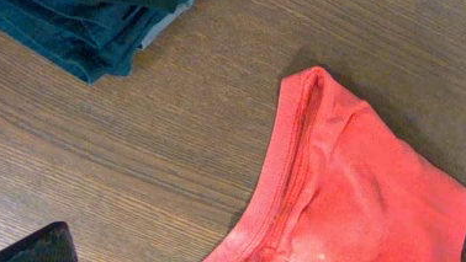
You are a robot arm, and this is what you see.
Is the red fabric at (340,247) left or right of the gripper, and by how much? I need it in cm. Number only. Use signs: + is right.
5.2
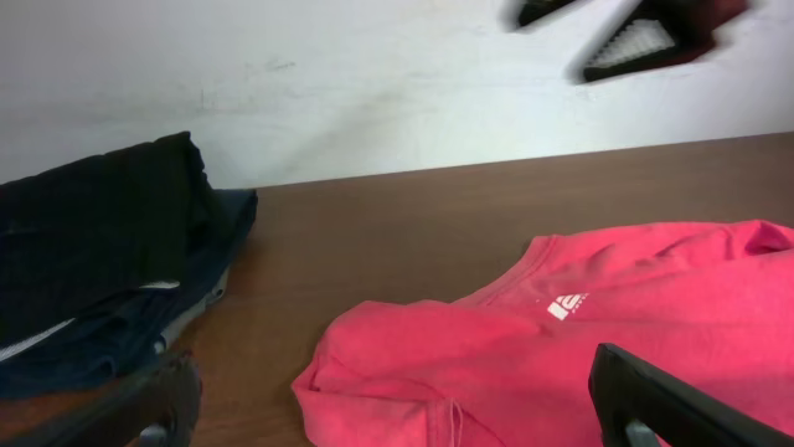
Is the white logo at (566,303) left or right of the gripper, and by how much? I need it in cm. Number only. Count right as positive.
15.0
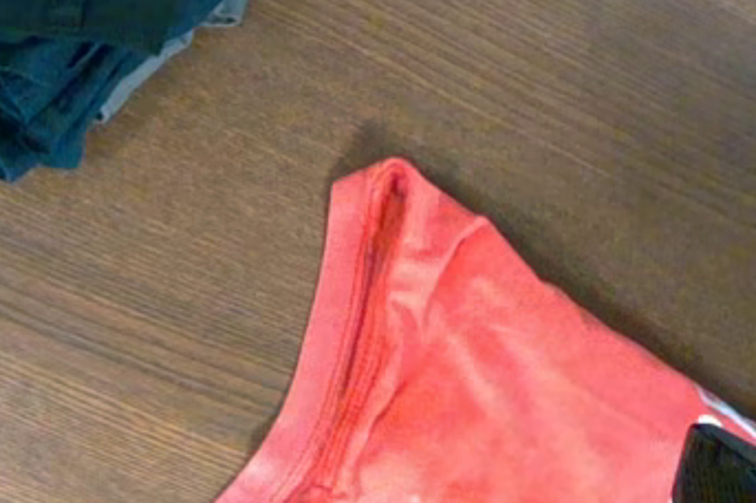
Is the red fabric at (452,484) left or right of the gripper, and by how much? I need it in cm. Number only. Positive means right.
5.0
